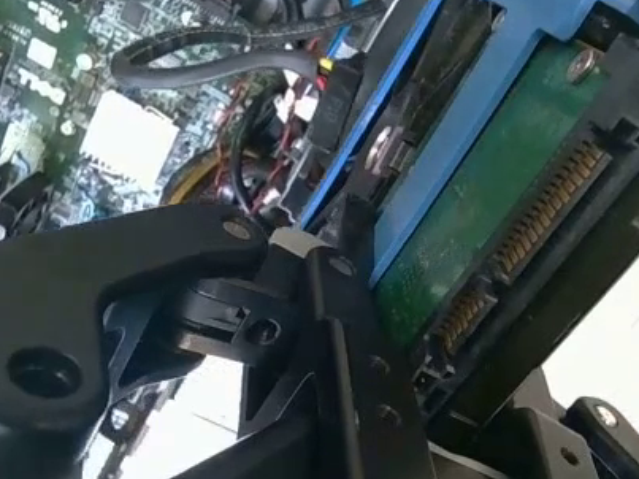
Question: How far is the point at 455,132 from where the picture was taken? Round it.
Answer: 12 centimetres

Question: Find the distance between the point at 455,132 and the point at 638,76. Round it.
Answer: 4 centimetres

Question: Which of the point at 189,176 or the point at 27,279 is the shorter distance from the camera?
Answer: the point at 27,279

